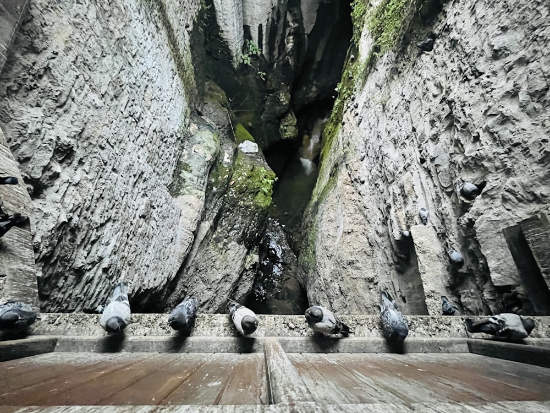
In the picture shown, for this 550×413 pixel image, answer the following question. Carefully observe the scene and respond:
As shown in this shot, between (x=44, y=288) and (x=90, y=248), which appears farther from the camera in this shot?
(x=90, y=248)

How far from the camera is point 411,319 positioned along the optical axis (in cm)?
214

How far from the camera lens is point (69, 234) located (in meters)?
2.37

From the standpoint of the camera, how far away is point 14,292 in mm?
1682

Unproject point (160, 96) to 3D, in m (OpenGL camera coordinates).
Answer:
(-1.78, 1.72, -4.27)

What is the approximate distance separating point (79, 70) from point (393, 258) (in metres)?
4.24

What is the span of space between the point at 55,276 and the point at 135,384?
66.4 inches

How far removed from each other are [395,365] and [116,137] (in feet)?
11.0

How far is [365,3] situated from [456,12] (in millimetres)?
3859

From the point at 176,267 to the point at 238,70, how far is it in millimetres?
5615

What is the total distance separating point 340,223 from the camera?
5133 mm

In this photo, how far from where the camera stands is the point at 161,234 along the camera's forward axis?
381 cm

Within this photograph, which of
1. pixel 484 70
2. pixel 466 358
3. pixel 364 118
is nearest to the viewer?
pixel 466 358

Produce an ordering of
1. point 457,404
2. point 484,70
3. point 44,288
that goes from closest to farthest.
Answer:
point 457,404
point 44,288
point 484,70

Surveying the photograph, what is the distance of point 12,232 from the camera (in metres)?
1.79

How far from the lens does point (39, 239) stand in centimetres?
208

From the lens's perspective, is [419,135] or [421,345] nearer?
[421,345]

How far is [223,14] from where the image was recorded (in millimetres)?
6383

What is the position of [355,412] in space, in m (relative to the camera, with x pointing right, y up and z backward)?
(0.22, -0.57, -0.75)

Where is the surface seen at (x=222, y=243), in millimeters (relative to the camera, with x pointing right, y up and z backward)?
(-1007, -701, -5258)

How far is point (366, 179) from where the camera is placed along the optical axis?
487 cm

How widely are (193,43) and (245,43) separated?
6.70 ft

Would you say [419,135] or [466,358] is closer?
[466,358]
